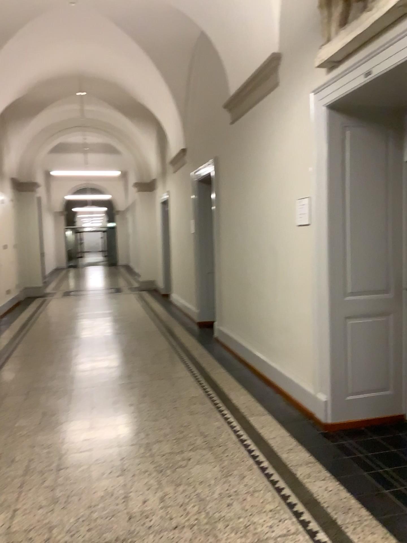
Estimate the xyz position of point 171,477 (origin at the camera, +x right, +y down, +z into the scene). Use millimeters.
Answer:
(-189, 1293, 2758)

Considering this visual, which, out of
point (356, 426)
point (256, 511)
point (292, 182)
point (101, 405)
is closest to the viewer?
point (256, 511)

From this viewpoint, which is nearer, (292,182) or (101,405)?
(292,182)

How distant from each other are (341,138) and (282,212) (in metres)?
0.88

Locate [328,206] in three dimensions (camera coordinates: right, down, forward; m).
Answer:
(0.90, -0.43, 3.24)

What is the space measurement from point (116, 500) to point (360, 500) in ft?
4.38

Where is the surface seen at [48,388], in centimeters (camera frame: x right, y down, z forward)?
(-153, 122, 450)

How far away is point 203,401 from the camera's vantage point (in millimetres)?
4039

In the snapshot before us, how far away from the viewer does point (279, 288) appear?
4.06 metres

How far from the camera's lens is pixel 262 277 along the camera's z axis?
4.27 m

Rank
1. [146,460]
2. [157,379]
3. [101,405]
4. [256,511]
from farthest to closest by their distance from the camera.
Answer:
[157,379]
[101,405]
[146,460]
[256,511]

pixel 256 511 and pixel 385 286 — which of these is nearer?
pixel 256 511

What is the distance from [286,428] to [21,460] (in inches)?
74.8

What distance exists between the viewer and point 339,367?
11.0 ft

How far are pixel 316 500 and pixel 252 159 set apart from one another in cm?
300

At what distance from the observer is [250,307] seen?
4523 mm

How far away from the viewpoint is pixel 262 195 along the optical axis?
419cm

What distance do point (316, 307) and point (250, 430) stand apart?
1033 millimetres

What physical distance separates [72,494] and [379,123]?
320cm

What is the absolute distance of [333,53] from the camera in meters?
2.86

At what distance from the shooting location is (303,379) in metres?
3.73

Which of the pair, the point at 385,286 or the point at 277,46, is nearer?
the point at 385,286

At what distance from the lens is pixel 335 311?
3305 mm
